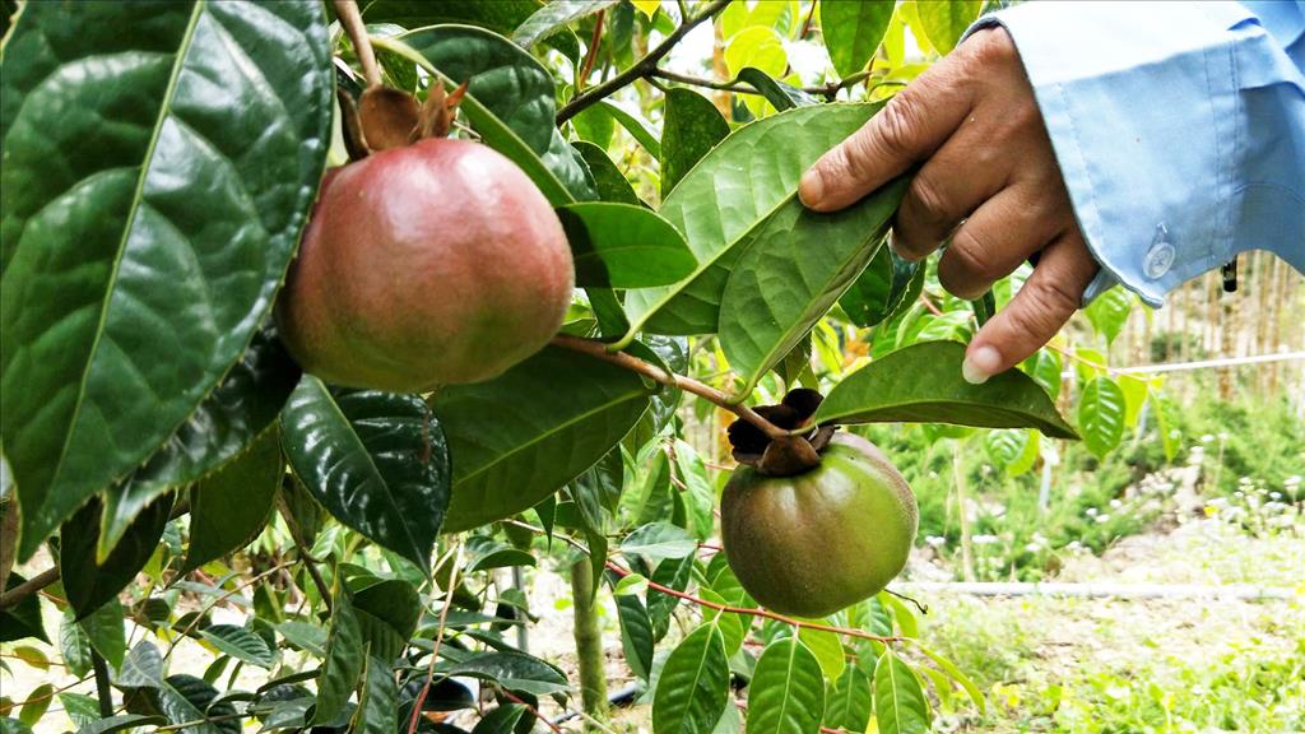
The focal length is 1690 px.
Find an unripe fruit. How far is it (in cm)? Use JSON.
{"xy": [426, 269], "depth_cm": 41.8}
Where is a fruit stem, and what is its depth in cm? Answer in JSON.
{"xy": [668, 379], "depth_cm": 54.9}
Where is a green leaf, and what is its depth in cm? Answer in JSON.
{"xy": [939, 395], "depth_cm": 60.3}
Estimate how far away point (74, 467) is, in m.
0.391
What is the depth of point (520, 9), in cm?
62.6
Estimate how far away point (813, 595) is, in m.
0.624
